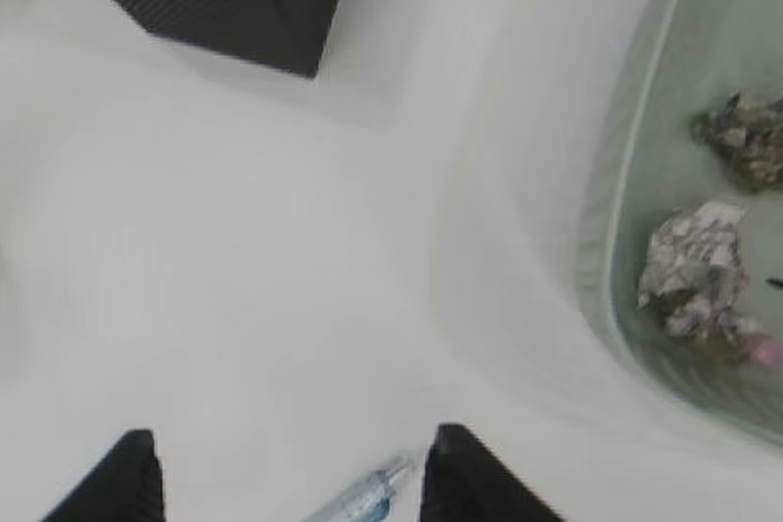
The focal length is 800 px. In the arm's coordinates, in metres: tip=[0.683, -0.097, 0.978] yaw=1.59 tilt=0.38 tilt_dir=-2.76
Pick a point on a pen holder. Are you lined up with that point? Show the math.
Pen holder: at (268, 17)
Going straight down, the gripper lands at: (347, 309)
Error right in the picture ≈ -0.021 m
Error up in the picture ≈ 0.094 m
Picture right, in the arm's axes = (cos(yaw), sin(yaw)) = (cos(1.59), sin(1.59)) = (-0.019, 1.000)
Picture up, in the arm's axes = (-sin(yaw), cos(yaw)) = (-1.000, -0.019)
Move = error right × picture right + error up × picture up = -0.021 × (-0.019, 1.000) + 0.094 × (-1.000, -0.019) = (-0.094, -0.023) m
Target = tip + move = (0.683, -0.097) + (-0.094, -0.023) = (0.589, -0.120) m
Distance to move = √((-0.094)² + (-0.023)²) = 0.097 m
Lined up (within 0.02 m)? 0.097 ≥ 0.02, so no
